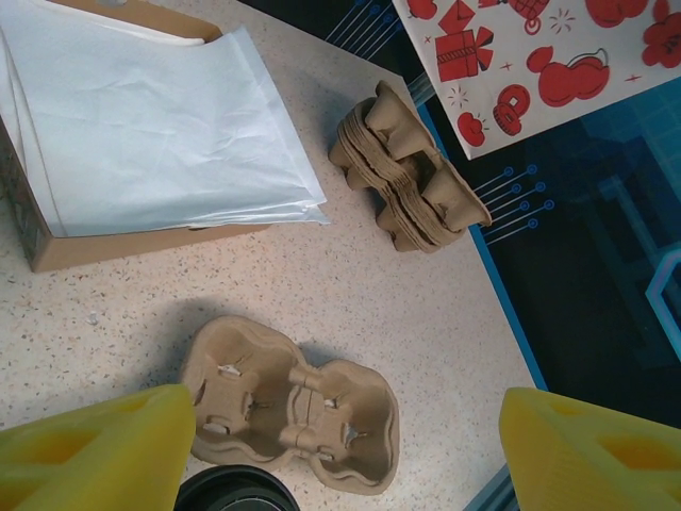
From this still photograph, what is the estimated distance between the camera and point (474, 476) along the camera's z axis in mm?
499

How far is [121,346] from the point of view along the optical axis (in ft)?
0.97

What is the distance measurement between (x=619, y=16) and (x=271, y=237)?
0.37 meters

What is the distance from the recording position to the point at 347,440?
0.39m

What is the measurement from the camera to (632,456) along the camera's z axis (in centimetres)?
6.9

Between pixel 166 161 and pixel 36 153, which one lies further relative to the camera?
pixel 166 161

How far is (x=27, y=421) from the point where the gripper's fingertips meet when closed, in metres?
0.25

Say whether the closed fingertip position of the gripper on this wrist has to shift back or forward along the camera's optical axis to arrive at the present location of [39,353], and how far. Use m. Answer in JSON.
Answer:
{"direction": "forward", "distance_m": 0.168}

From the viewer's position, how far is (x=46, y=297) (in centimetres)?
27.5

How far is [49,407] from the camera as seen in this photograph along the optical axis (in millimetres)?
254

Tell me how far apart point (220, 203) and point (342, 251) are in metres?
0.19

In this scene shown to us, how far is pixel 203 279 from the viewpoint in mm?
362

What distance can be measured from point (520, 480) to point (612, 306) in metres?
0.73

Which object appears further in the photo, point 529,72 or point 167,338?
point 529,72

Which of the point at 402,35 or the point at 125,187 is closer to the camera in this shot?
the point at 125,187

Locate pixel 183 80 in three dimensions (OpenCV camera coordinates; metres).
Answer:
(-0.146, -0.162, 0.383)

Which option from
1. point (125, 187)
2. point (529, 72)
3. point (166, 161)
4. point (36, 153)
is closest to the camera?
point (36, 153)

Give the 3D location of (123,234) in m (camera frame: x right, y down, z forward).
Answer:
(-0.142, -0.013, 0.271)

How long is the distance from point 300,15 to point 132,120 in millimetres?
411

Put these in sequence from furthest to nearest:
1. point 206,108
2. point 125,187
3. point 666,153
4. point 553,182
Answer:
point 553,182
point 666,153
point 206,108
point 125,187

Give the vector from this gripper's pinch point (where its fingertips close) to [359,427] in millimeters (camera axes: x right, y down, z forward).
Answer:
(17, 131, 303)

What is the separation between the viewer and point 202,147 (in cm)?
36.4

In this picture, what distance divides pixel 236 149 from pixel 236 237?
8.4cm

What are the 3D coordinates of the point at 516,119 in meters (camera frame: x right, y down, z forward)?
(0.187, -0.143, 0.436)

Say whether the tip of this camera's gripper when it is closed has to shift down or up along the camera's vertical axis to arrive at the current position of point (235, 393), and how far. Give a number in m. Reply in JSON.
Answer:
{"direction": "down", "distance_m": 0.079}

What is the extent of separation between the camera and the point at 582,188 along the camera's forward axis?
2.318 ft

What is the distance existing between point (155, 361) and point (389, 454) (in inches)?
8.49
